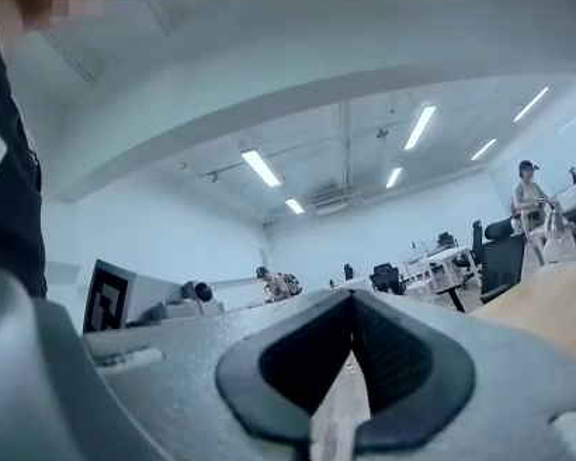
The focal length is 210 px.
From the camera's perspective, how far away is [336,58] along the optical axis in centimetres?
90.7

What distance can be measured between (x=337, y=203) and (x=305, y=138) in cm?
237.1

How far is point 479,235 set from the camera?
290.7 cm

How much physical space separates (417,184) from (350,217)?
2049mm

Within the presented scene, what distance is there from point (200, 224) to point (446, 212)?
18.489 feet

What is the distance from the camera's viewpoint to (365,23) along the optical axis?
88.9 cm

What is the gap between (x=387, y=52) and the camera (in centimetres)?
83.5

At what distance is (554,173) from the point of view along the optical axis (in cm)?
227.3

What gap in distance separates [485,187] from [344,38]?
5998 millimetres

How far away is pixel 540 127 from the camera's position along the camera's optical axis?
227.2 centimetres

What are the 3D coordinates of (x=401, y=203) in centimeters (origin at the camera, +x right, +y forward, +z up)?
(286.0, 488.5, 62.9)

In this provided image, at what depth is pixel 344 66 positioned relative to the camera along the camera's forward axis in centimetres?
89.0

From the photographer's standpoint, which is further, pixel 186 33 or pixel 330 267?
pixel 330 267

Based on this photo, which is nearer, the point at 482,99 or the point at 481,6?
the point at 481,6

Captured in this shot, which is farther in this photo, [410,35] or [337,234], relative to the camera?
[337,234]

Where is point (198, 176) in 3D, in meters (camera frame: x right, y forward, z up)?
(-1.569, 3.676, 0.869)

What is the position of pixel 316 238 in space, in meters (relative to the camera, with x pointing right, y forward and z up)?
(0.720, 5.499, -0.208)

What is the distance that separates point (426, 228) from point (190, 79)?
5555mm

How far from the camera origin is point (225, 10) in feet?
3.720

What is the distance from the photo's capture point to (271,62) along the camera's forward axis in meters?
1.004

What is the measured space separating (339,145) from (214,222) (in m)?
2.792
